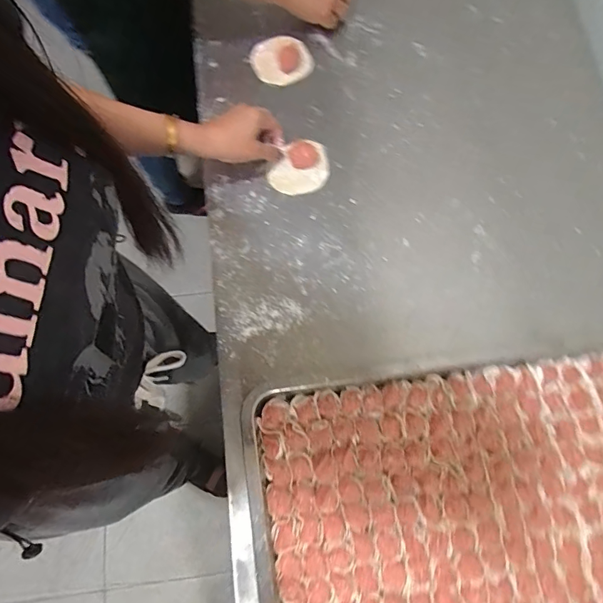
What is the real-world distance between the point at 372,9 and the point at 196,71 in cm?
30.0

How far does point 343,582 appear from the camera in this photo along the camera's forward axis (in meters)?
0.434

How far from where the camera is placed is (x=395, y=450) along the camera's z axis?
1.540 ft

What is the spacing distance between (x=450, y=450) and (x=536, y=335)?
0.175 m

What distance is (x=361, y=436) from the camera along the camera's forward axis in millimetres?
472

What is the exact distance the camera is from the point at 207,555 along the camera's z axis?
3.779 feet

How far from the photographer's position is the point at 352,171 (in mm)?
599

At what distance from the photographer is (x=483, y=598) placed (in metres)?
0.436

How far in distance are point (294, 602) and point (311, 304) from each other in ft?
1.039

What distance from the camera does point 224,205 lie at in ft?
1.899

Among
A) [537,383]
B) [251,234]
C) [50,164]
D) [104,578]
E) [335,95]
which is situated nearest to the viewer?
[50,164]

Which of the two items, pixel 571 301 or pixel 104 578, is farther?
pixel 104 578

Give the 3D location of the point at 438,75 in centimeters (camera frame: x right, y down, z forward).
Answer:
(20.6, -34.0, 64.8)

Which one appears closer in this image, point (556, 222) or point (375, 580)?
point (375, 580)

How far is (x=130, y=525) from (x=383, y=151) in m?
1.137

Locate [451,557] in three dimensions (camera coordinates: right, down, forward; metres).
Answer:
(0.155, 0.264, 0.445)

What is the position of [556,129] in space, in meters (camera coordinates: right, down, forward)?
(0.364, -0.245, 0.615)

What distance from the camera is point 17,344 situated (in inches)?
7.83

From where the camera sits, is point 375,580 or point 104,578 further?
point 104,578

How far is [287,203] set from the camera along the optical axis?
584mm

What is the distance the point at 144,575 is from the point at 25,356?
118.9 cm

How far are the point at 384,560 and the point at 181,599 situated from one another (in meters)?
0.969

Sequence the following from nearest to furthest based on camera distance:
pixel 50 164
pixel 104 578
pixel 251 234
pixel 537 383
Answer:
pixel 50 164
pixel 537 383
pixel 251 234
pixel 104 578
